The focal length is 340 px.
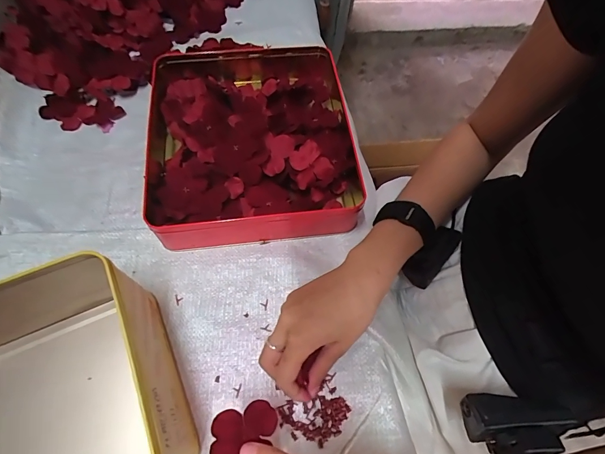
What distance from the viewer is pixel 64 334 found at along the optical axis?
34.5cm

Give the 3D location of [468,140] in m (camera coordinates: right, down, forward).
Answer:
(0.176, -0.092, 0.364)

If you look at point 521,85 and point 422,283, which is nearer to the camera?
point 521,85

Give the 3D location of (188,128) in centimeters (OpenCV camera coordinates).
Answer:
(-14.4, -12.4, 43.5)

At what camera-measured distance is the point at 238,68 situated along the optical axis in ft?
1.63

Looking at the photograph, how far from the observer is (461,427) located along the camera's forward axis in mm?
320

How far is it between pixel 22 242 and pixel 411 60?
5.046 feet

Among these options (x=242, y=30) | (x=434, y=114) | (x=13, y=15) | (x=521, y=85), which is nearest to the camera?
(x=521, y=85)

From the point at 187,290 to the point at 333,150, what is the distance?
0.24 meters

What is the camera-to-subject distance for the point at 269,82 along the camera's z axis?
0.47 metres

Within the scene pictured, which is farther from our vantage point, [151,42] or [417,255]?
[151,42]

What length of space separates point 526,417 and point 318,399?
17.4cm

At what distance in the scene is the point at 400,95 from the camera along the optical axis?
4.639 ft

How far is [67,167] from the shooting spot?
43.4cm

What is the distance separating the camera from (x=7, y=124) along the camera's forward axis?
1.431 feet

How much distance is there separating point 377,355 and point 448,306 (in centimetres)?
9.0

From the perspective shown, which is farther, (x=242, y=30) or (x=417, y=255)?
(x=242, y=30)

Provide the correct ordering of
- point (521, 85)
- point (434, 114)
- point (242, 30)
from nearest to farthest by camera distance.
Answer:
point (521, 85), point (242, 30), point (434, 114)

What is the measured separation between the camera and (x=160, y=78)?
47.1 cm

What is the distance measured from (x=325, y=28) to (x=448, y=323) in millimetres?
726

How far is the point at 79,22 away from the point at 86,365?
1.476ft

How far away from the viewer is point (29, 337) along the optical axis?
0.34 m

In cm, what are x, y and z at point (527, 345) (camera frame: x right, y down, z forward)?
(20.0, 10.6, 30.7)
